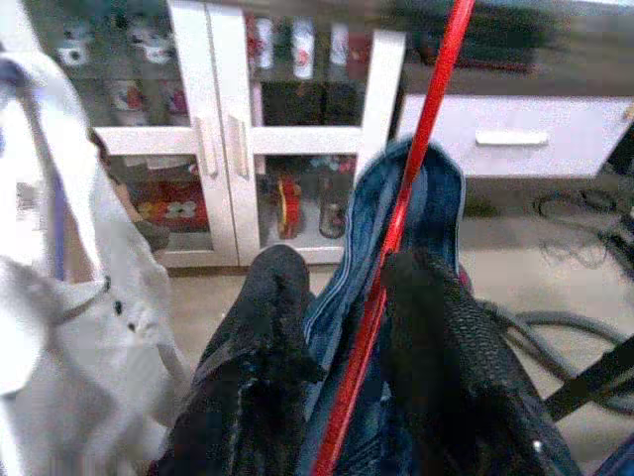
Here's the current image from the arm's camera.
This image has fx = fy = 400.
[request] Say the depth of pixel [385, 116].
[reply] 84.4 centimeters
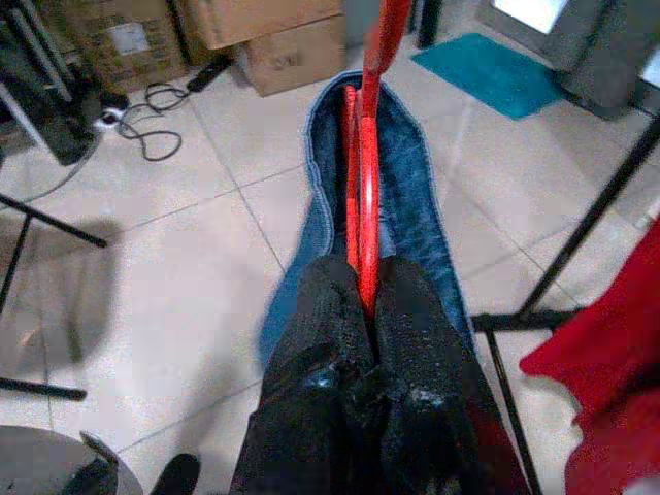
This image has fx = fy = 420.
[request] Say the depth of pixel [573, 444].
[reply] 74.8 centimeters
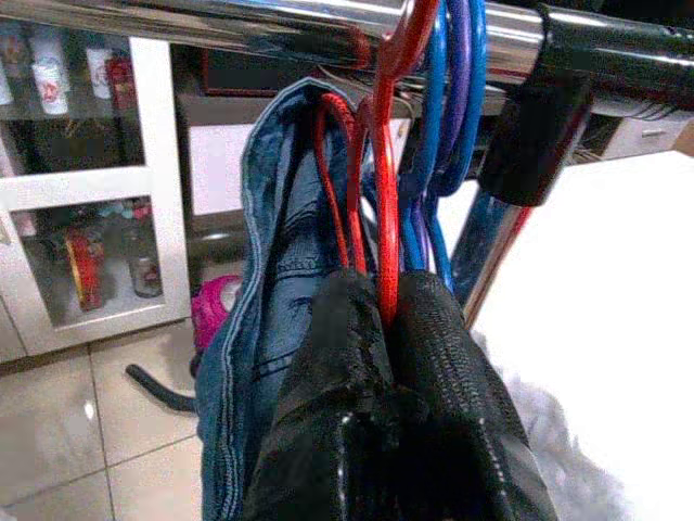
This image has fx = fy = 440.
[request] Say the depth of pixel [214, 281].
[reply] 107.9 centimeters
